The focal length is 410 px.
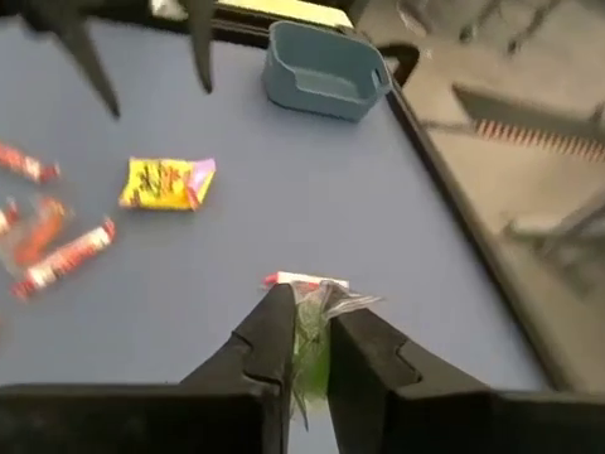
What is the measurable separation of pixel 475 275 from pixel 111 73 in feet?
1.470

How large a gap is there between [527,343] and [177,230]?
35.0 centimetres

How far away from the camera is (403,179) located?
0.504m

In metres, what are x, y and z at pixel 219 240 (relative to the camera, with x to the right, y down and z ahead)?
(-0.072, 0.012, 0.352)

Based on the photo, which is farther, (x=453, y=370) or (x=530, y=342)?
(x=530, y=342)

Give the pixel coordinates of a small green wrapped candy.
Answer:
(309, 339)

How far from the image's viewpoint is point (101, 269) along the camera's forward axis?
0.297 meters

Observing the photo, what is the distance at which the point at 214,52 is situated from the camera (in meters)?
0.525

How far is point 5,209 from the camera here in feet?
0.961

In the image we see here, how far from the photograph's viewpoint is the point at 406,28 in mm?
3206

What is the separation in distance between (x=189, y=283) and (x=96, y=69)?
0.580ft

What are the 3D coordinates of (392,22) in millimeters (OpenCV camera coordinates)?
(685, -1572, 3189)

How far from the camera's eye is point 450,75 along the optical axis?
296.0 cm

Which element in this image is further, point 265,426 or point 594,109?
point 594,109

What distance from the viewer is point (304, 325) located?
0.095 metres

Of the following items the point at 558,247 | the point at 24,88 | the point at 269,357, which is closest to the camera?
the point at 269,357

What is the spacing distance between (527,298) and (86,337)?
1.334ft

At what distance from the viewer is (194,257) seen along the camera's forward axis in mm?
332
